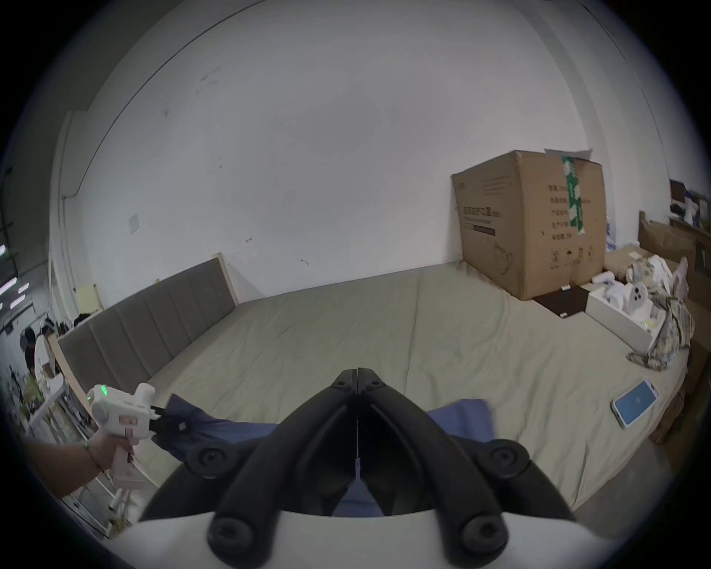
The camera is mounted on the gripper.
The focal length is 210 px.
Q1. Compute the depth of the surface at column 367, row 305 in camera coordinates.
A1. 83.6 cm from the camera.

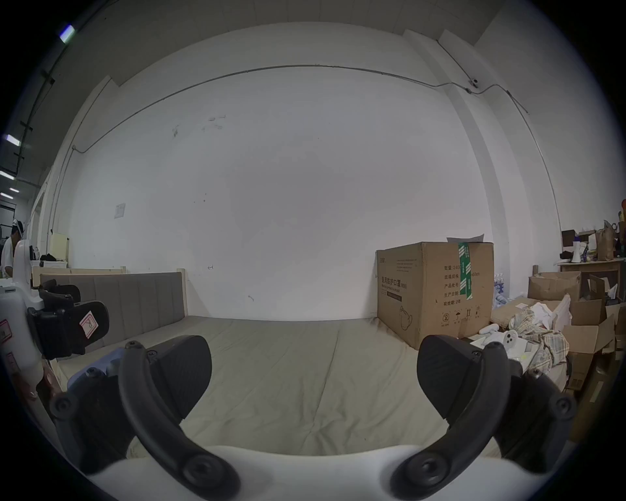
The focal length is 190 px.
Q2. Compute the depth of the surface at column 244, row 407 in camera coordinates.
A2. 37.3 cm from the camera.

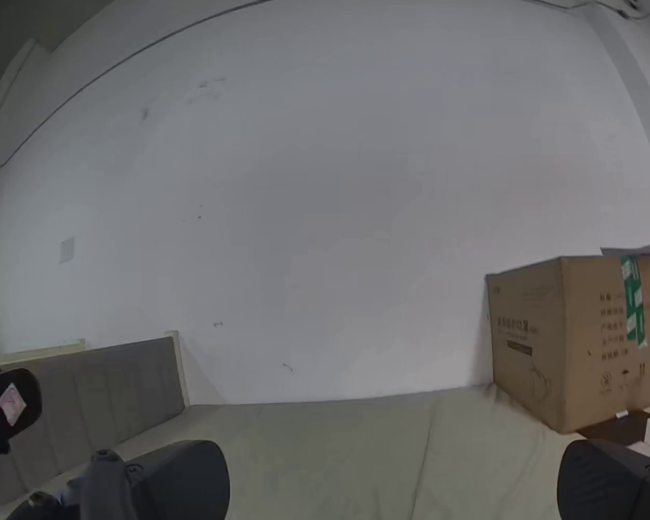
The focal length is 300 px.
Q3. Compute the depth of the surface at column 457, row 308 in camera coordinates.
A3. 118.2 cm from the camera.

